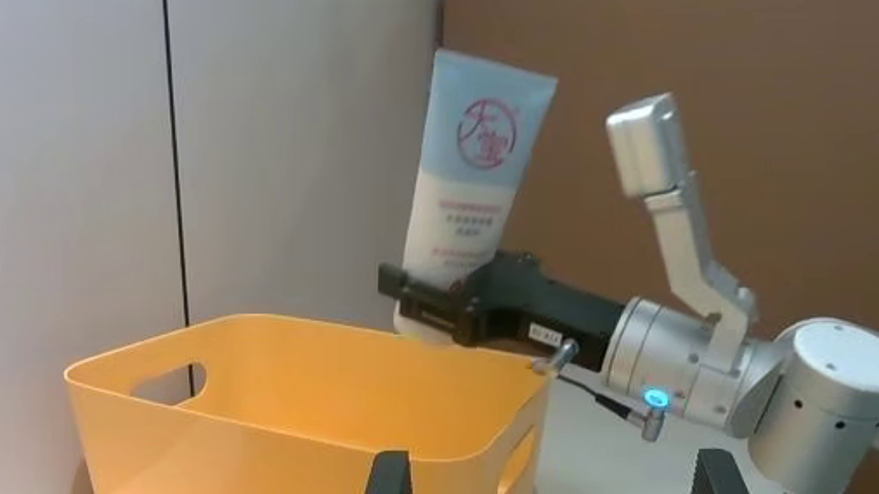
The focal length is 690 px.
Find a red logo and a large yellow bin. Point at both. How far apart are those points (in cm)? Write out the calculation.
Red logo: pixel (488, 125), depth: about 38.0 cm
Large yellow bin: pixel (210, 475), depth: about 40.9 cm
Difference across the image: about 26.3 cm
Depth difference = 40.9 - 38.0 = 2.9 cm
Total distance = sqrt(difference across the image^2 + depth difference^2) = sqrt(26.3^2 + 2.9^2) = 26.5 cm
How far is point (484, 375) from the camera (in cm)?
56.4
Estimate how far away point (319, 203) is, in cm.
71.6
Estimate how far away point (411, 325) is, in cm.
42.2
